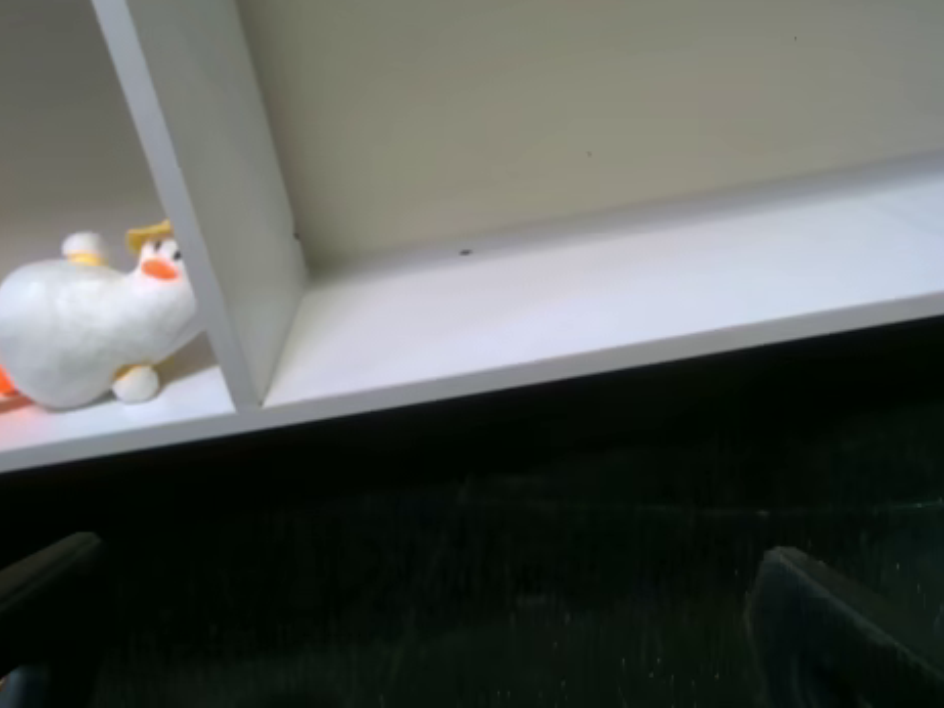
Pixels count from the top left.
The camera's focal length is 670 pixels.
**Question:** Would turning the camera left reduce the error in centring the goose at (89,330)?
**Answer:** Yes

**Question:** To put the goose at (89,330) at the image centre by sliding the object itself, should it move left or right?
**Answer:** Right

